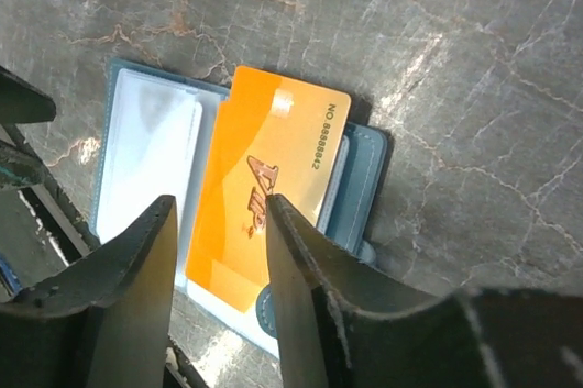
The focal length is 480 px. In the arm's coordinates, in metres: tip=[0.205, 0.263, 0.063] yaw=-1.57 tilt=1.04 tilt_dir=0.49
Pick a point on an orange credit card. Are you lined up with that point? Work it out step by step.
Orange credit card: at (281, 119)
Where the gripper would land if it went straight down: (307, 189)
Error right in the image: about -0.006 m
Error up in the image: about 0.028 m
Image right, in the arm's axes = (cos(yaw), sin(yaw)) = (cos(-1.57), sin(-1.57)) = (0.001, -1.000)
Image up, in the arm's axes = (-sin(yaw), cos(yaw)) = (1.000, 0.001)
Move = error right * image right + error up * image up = -0.006 * (0.001, -1.000) + 0.028 * (1.000, 0.001) = (0.028, 0.006) m
Target = tip + move = (0.205, 0.263) + (0.028, 0.006) = (0.233, 0.269) m
Length of the move = sqrt(0.028^2 + 0.006^2) = 0.029 m
Lined up (within 0.02 m)? 0.029 >= 0.02, so no
